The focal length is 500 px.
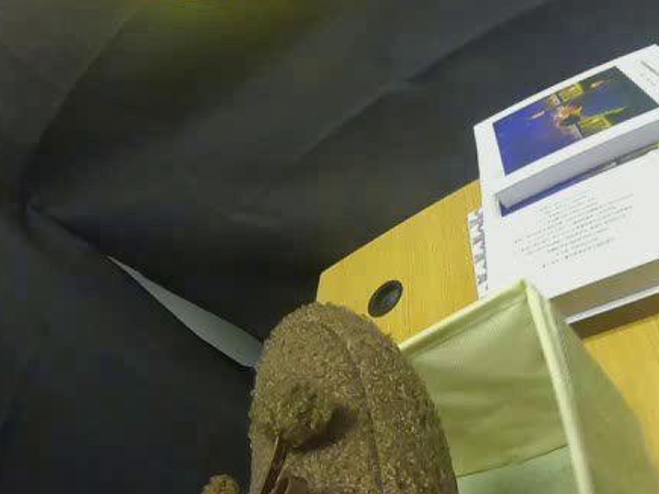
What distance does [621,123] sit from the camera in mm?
351

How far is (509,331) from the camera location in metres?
0.220

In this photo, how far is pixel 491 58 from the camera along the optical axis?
0.598 m

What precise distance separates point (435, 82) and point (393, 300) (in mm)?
344

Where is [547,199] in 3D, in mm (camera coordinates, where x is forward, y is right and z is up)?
(388, 176, 53)

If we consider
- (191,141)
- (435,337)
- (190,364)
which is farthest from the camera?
(190,364)

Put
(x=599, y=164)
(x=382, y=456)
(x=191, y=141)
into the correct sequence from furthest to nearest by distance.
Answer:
1. (x=191, y=141)
2. (x=599, y=164)
3. (x=382, y=456)

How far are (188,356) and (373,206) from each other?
0.449 m

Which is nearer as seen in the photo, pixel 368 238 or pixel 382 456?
pixel 382 456

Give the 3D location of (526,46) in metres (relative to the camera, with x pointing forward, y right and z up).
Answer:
(0.577, 0.231, 0.323)

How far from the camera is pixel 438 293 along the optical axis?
1.757 ft

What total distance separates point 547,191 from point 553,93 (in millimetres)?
159

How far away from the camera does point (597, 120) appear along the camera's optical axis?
1.238 feet

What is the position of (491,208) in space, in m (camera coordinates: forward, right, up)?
(0.434, 0.142, 0.045)

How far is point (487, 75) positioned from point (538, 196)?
0.310 meters

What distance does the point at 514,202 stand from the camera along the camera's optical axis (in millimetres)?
413

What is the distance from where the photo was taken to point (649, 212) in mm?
299

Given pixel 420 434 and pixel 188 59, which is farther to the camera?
pixel 188 59

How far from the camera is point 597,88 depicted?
0.414 m

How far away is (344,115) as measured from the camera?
2.263 ft

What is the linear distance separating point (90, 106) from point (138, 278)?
404 millimetres

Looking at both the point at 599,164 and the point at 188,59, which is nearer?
the point at 599,164

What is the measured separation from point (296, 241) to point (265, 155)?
186mm
